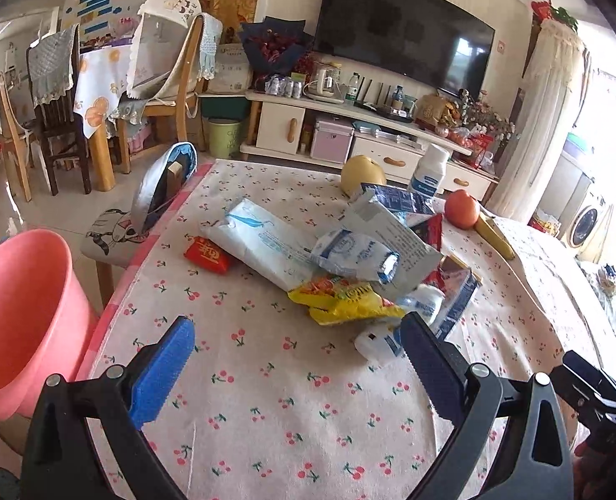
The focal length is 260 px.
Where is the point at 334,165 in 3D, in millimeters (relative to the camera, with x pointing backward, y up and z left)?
(-1444, 496, -156)

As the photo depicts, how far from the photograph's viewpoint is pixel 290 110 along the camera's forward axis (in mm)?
1259

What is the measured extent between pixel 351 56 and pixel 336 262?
1.569 m

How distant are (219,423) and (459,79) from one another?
2.048 m

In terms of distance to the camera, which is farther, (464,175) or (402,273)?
(464,175)

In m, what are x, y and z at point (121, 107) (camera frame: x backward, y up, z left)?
(-0.898, 0.738, 0.957)

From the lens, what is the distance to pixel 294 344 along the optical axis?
0.217 meters

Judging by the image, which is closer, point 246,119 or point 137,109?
point 137,109

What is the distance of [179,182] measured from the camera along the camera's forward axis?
18.65 inches

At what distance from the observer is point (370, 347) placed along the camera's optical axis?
7.97 inches

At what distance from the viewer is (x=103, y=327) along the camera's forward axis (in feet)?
0.574

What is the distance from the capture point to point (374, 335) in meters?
0.202

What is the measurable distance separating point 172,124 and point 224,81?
0.577 metres

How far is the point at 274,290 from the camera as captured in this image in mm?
259

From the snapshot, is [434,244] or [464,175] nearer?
[434,244]

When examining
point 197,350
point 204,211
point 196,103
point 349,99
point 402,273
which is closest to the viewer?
point 197,350

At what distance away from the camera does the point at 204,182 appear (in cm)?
39.7

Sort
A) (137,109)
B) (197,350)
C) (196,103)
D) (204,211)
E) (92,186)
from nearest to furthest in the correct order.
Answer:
1. (197,350)
2. (204,211)
3. (137,109)
4. (92,186)
5. (196,103)

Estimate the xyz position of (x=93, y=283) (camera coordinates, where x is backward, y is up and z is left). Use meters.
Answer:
(-0.660, -0.124, 0.749)

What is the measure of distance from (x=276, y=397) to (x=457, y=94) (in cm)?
199.1

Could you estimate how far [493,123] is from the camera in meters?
1.343

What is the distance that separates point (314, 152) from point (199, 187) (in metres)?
1.130

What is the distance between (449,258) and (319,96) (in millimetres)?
1312
